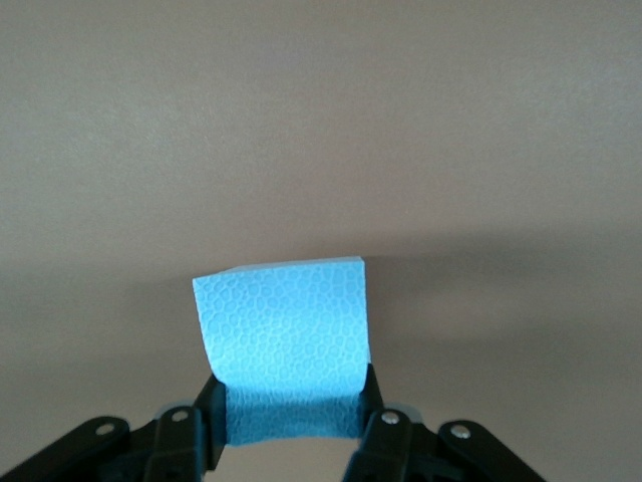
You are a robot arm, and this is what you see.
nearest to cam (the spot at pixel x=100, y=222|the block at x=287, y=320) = block at x=287, y=320
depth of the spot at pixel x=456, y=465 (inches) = 3.9
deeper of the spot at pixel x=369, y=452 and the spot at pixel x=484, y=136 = spot at pixel x=484, y=136
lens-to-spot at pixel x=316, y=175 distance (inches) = 7.9
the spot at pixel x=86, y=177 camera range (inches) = 8.0
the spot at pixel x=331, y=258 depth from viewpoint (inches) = 8.1
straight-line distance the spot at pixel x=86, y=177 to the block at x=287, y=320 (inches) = 5.8
